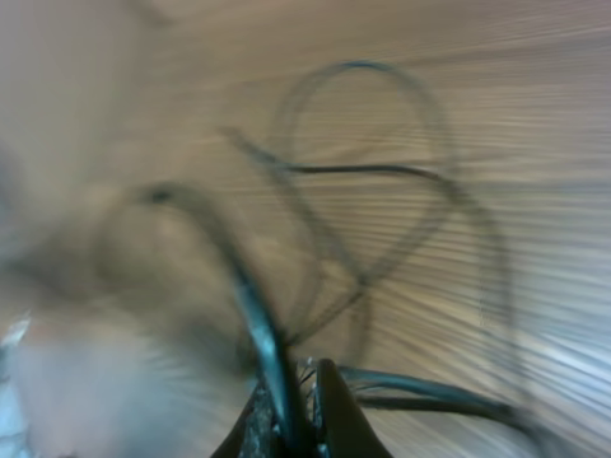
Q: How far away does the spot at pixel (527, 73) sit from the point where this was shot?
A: roughly 31.7 cm
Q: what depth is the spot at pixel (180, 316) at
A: roughly 50.3 cm
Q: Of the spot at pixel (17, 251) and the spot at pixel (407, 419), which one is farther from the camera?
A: the spot at pixel (17, 251)
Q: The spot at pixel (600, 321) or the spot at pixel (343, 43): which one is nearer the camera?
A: the spot at pixel (600, 321)
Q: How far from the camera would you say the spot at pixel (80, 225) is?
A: roughly 82.0 cm
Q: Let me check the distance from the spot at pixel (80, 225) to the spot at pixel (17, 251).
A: roughly 15.5 cm
